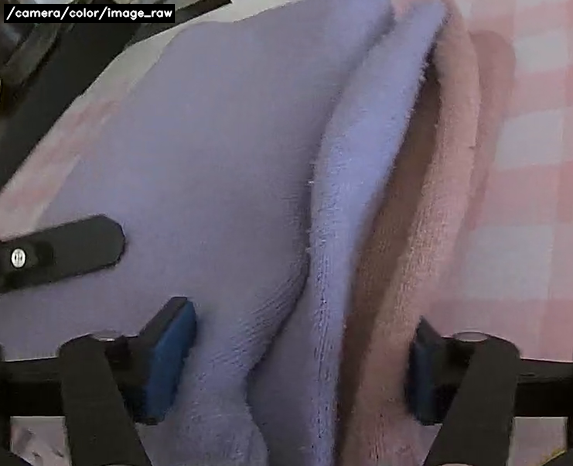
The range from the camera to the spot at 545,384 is three inches.
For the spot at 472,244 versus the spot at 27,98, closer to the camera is the spot at 472,244.
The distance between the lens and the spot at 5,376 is three inches.
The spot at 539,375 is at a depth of three inches.
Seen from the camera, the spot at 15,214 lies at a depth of eighteen inches.
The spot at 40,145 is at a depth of twenty-two inches.
